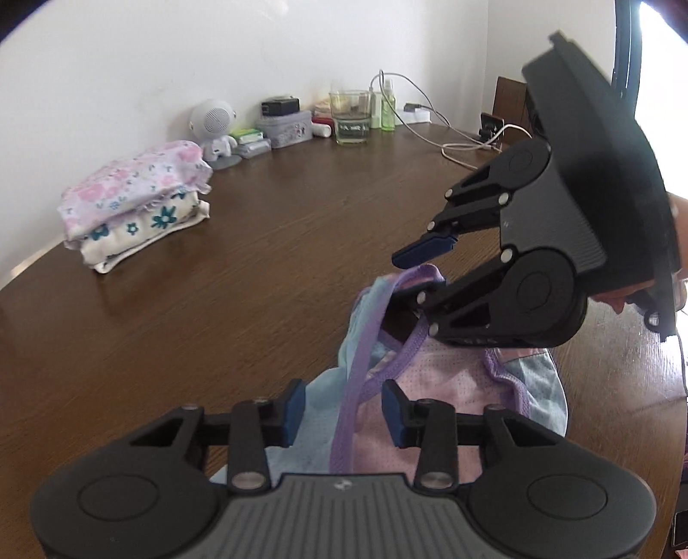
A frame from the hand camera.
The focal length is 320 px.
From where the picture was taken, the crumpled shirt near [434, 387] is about 19 cm away.
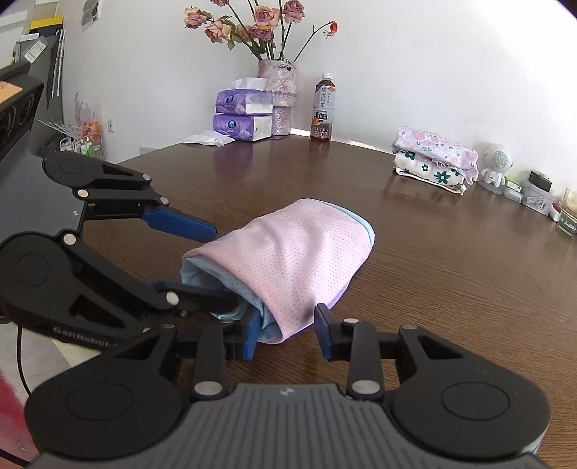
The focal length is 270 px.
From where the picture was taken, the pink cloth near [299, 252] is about 17 cm away.
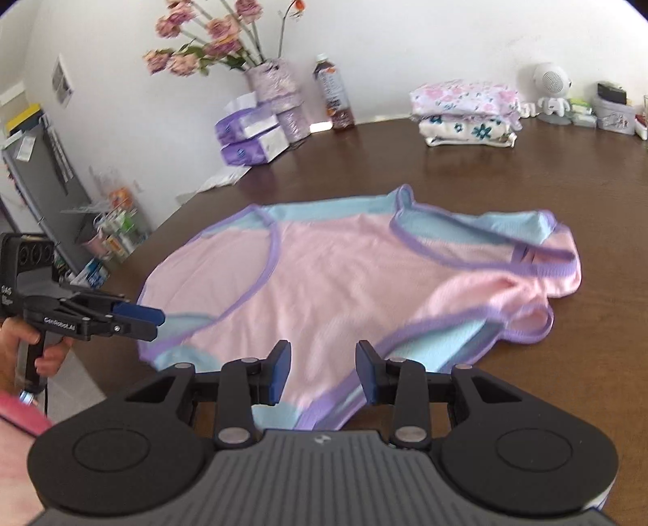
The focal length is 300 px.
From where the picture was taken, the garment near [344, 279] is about 28 cm away.
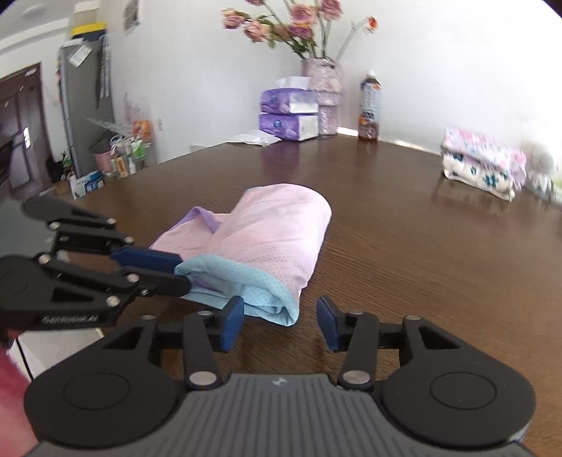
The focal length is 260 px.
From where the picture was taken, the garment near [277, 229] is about 21 cm away.
